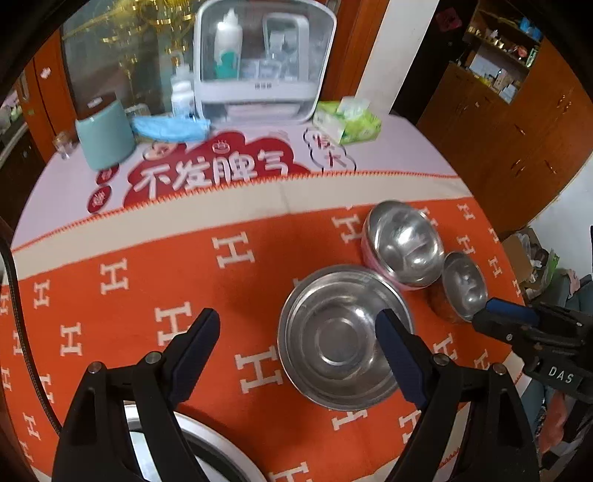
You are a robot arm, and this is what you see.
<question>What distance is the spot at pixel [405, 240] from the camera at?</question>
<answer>about 290 mm</answer>
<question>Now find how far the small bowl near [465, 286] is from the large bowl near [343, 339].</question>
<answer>about 213 mm</answer>
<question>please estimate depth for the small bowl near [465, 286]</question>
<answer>about 276 mm</answer>
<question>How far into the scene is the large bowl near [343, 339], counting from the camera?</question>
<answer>about 252 mm</answer>
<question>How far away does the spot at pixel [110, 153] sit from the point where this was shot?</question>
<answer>about 295 mm</answer>
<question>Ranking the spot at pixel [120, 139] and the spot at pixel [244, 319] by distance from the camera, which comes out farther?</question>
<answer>the spot at pixel [120, 139]</answer>
